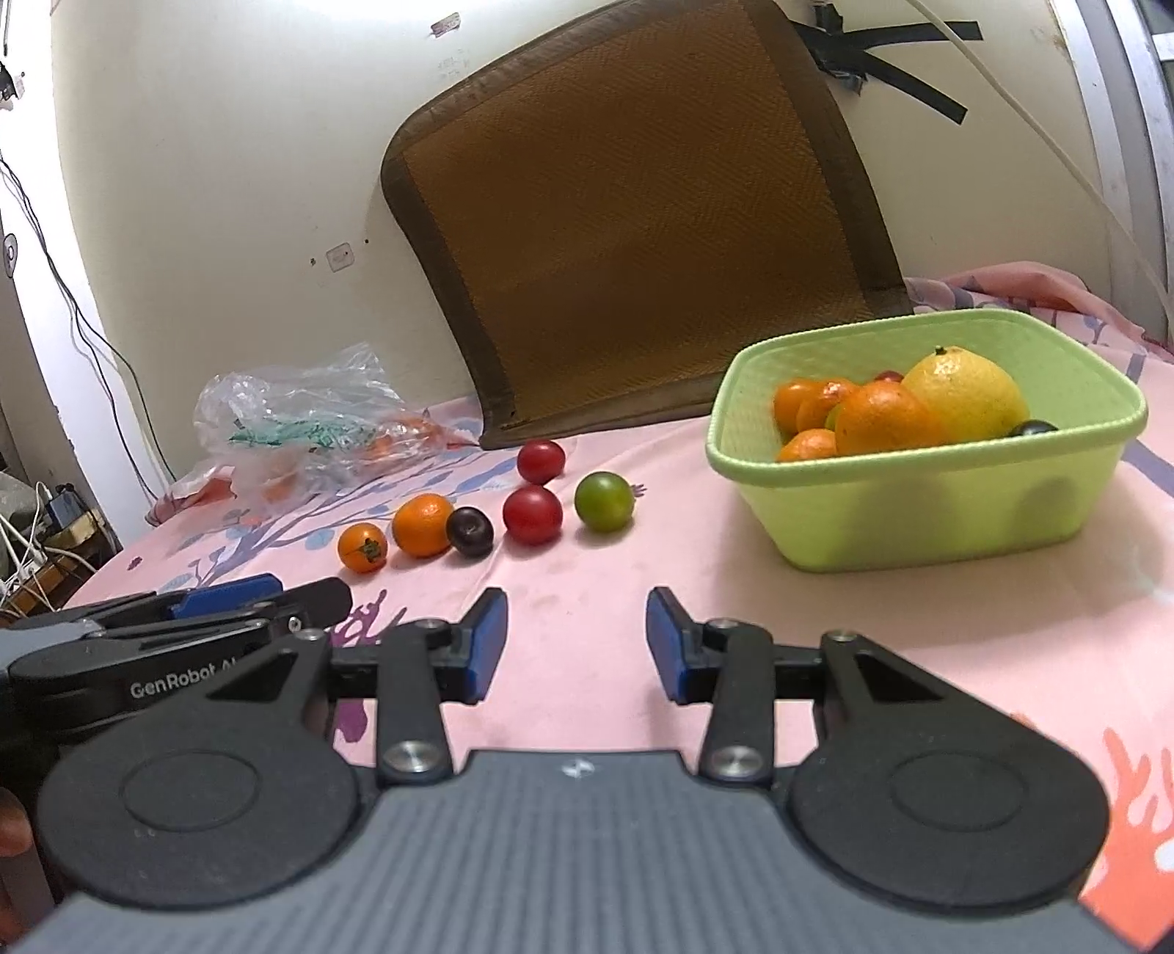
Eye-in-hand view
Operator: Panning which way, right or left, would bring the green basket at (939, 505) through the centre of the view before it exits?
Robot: right
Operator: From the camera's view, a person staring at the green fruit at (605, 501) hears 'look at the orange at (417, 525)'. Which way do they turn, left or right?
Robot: left
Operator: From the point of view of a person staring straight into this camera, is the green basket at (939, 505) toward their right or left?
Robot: left
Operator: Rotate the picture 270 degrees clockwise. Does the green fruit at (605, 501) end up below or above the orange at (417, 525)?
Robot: above
